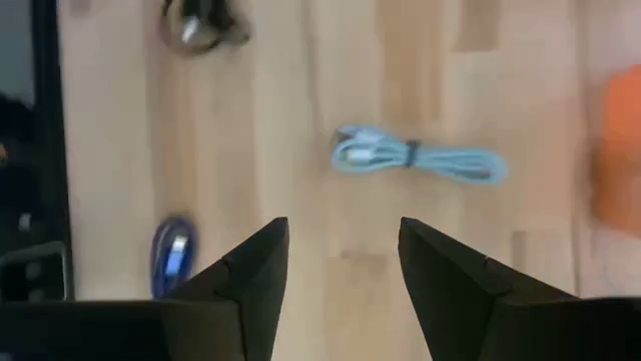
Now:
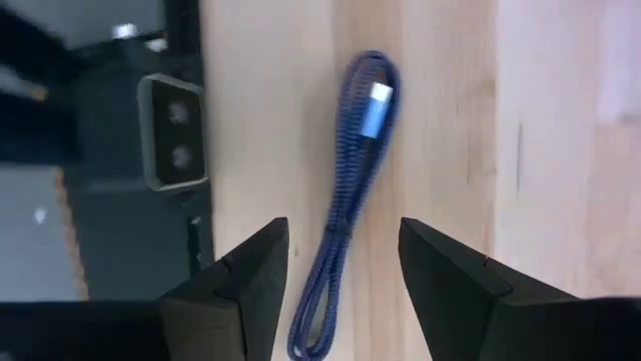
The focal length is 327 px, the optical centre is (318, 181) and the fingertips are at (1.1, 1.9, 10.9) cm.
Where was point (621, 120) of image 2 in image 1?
[342, 256]
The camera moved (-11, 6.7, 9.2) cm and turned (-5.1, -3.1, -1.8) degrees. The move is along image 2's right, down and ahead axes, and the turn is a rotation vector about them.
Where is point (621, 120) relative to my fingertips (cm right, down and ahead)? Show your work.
In image 1: (342, 256)
Lens distortion: small
Without the rotation = (342, 256) rotated by (5.1, 3.1, 1.8) degrees = (357, 227)
Parallax in x = 357 - 621 = -264 px
Pixels from centre = 357 - 318 = 39 px
Depth = (focal length × move right - pixels from centre × move ahead) / parallax = (327 × (-11) - 39 × 9.2) / (-264) = (-3597 - 358.8) / (-264) = -3955.8 / (-264) = 15.0 cm
Right of the camera ≈ 14.1 cm
Down from the camera ≈ -2.8 cm
Offset = (right, down, depth) - fingertips = (14.1, -2.8, 15.0) - (1.1, 1.9, 10.9) = (13.0, -4.7, 4.1) cm
Would closing now pinch that exact spot? no
